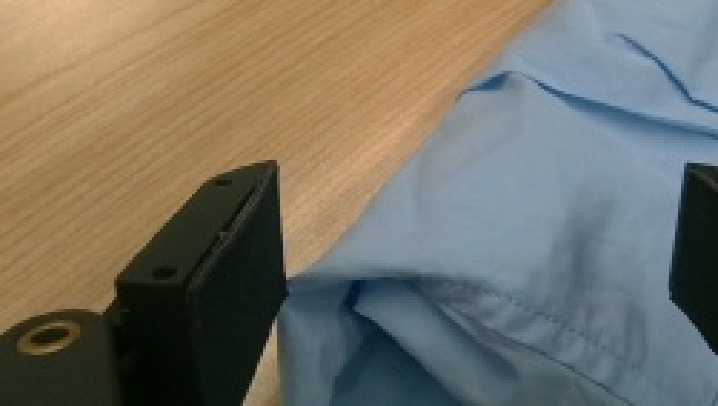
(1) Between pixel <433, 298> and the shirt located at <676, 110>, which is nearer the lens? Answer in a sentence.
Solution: The nearer to the camera, of the shirt located at <676, 110> and pixel <433, 298>, is pixel <433, 298>.
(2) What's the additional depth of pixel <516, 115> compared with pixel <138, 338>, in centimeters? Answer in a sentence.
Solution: The additional distance from the camera to pixel <516, 115>, beyond pixel <138, 338>, is 6 cm.
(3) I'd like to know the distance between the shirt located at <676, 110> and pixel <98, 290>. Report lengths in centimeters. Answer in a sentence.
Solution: The distance from the shirt located at <676, 110> to pixel <98, 290> is 13 cm.
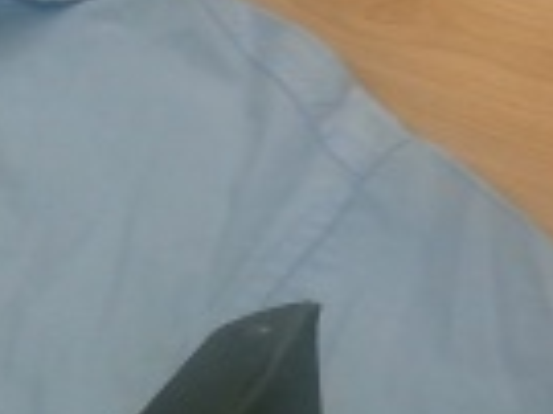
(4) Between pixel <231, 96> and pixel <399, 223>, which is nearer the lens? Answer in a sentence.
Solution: The nearer to the camera, of pixel <399, 223> and pixel <231, 96>, is pixel <399, 223>.
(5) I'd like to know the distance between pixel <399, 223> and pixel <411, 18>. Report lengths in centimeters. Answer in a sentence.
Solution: The distance from pixel <399, 223> to pixel <411, 18> is 7 cm.
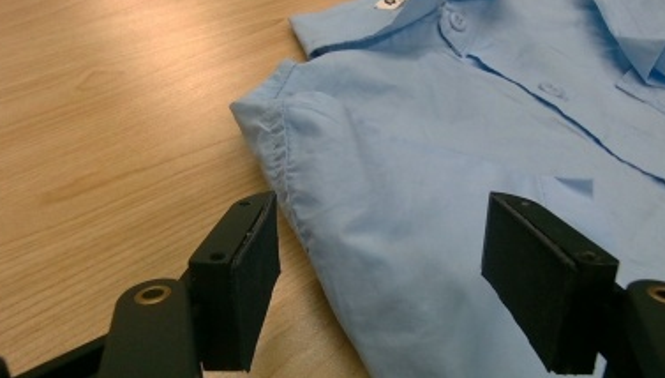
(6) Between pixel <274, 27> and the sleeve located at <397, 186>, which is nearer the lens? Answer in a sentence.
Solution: The nearer to the camera, of the sleeve located at <397, 186> and pixel <274, 27>, is the sleeve located at <397, 186>.
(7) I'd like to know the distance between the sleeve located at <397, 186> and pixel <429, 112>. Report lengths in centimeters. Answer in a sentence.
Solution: The distance from the sleeve located at <397, 186> to pixel <429, 112> is 7 cm.
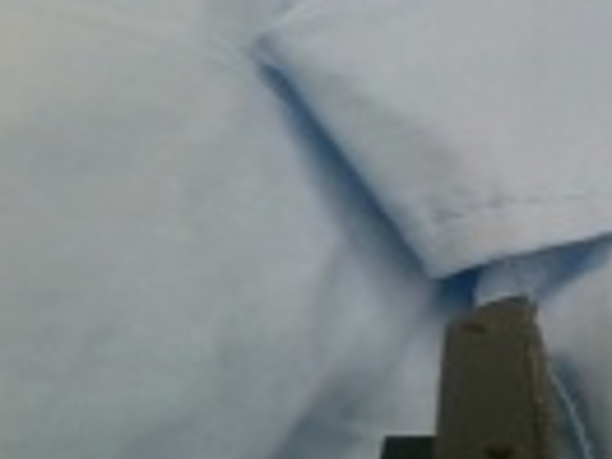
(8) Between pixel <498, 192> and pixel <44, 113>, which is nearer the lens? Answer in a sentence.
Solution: The nearer to the camera, of pixel <44, 113> and pixel <498, 192>, is pixel <498, 192>.
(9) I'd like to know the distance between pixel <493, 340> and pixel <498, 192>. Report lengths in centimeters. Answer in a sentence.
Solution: The distance from pixel <493, 340> to pixel <498, 192> is 2 cm.
